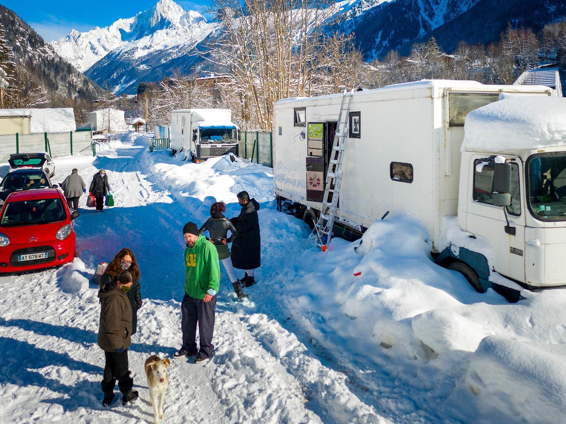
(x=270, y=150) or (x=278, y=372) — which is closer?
(x=278, y=372)

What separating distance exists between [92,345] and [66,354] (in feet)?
1.16

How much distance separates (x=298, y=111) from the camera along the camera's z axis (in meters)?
11.3

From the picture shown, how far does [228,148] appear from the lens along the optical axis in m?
28.7

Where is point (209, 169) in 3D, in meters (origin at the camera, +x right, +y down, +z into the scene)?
(-3.86, -2.24, 24.86)

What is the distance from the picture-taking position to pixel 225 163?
25.9 meters

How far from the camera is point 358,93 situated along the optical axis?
9.03 metres

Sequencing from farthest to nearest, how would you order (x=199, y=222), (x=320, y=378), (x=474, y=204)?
(x=199, y=222), (x=474, y=204), (x=320, y=378)

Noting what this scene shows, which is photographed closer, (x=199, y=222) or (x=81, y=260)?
(x=81, y=260)

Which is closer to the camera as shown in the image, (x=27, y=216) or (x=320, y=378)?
(x=320, y=378)

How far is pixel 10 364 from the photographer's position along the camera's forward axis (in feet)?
19.3

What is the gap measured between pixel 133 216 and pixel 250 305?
28.3ft

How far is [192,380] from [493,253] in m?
4.20

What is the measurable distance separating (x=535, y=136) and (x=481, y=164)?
816 millimetres

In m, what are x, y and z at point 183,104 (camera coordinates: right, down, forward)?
(-13.84, -14.94, 65.53)

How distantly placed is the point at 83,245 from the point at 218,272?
7061 millimetres

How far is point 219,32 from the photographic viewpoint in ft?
104

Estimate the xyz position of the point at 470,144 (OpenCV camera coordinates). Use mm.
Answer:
(2629, -944, 6676)

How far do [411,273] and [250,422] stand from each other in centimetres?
319

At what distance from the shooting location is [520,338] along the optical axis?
530cm

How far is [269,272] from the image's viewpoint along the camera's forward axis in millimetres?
9184

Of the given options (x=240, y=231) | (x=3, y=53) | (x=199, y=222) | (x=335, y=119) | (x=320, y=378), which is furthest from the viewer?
(x=3, y=53)

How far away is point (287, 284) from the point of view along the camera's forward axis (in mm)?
8402
